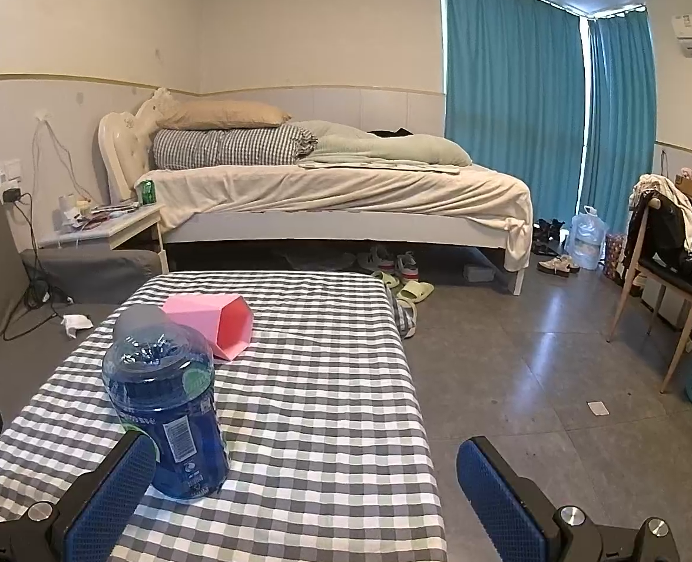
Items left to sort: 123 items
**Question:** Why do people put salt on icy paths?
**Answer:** Salt lowers the freezing point of water, which helps the ice melt.

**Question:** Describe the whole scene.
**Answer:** This is a lived-in bedroom with a white-framed bed, a cluttered bedside table and long teal curtains. In the foreground, a blue plastic bottle and a pink object sit on a checked cloth between or near dark gripper fingers. Shoes lie on the grey tiled floor, and a chair with clothes on it stands at the right.

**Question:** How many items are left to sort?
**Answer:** There are 123 items left to sort.

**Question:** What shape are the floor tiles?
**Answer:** Rectangular, with straight edges

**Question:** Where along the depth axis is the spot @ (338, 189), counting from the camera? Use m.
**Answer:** 1.656 m

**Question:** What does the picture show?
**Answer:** A bedroom seen from behind two gripper fingers, with a blue bottle and a pink object on a checked cloth in front of a bed.

